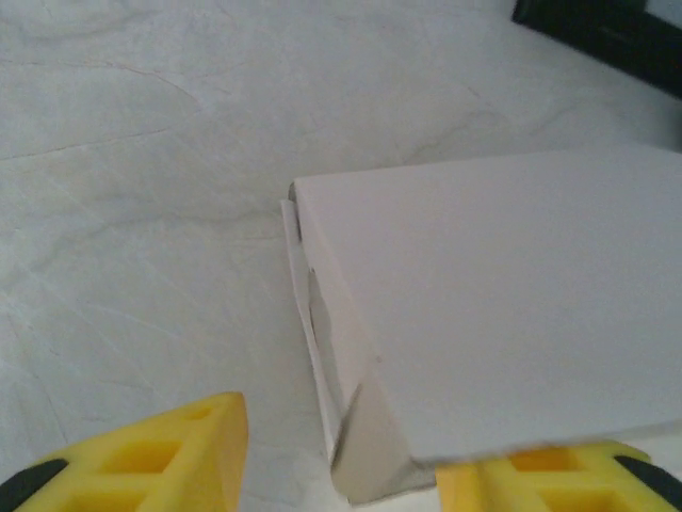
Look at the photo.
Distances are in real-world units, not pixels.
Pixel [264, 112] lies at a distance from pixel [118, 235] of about 9.9 cm.
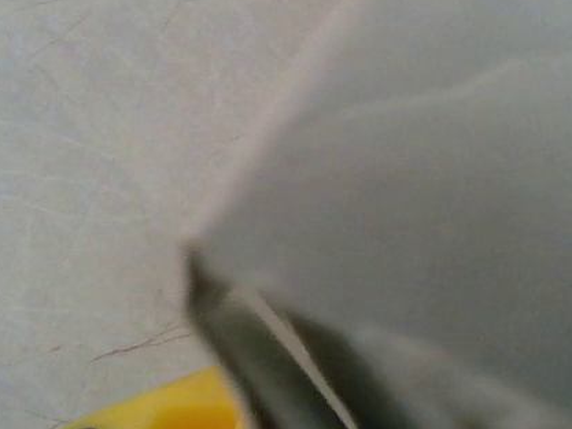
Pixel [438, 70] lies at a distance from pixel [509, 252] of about 5.7 cm.
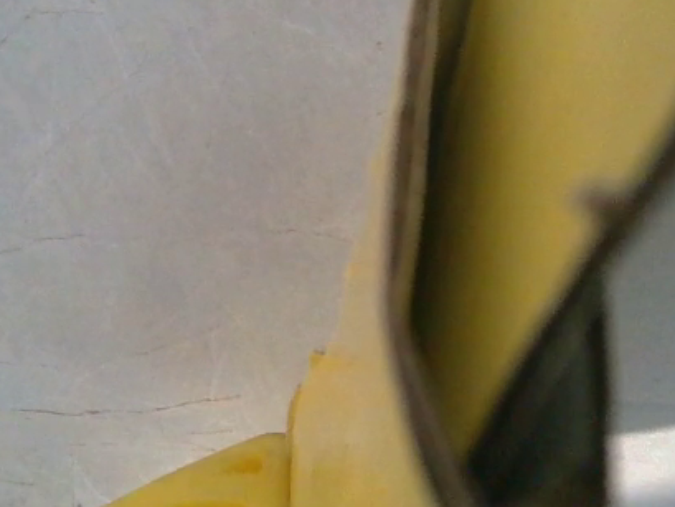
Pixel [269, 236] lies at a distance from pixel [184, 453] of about 4.6 cm.
